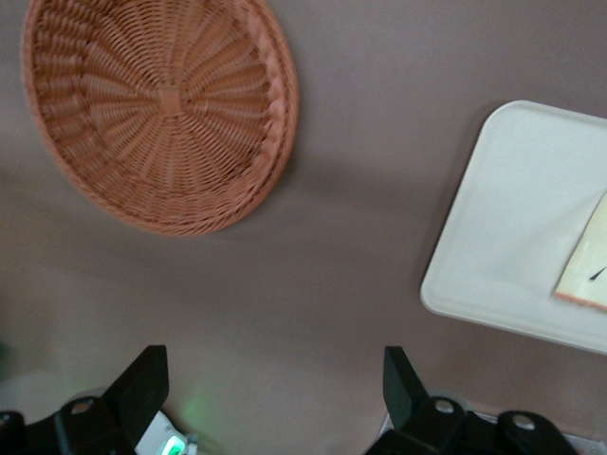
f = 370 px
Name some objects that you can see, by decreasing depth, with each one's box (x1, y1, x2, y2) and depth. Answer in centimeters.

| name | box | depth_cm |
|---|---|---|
| brown wicker basket | [23, 0, 299, 235] | 42.2 |
| white plastic tray | [421, 101, 607, 354] | 41.1 |

